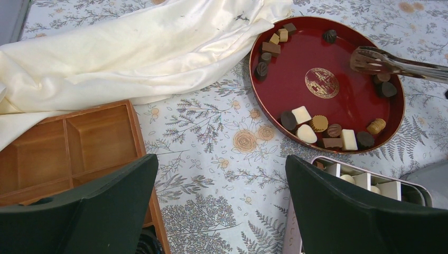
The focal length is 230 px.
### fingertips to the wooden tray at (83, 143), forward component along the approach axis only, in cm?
Close to 12.0 cm.

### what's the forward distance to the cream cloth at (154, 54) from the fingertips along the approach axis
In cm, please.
26.3 cm or so.

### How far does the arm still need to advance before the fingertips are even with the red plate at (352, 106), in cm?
22.7 cm ahead.

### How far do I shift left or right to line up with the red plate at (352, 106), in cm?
Around 24.2 cm to the right.

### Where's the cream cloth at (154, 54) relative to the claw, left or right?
Left!

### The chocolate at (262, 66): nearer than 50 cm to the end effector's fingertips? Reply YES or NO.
YES

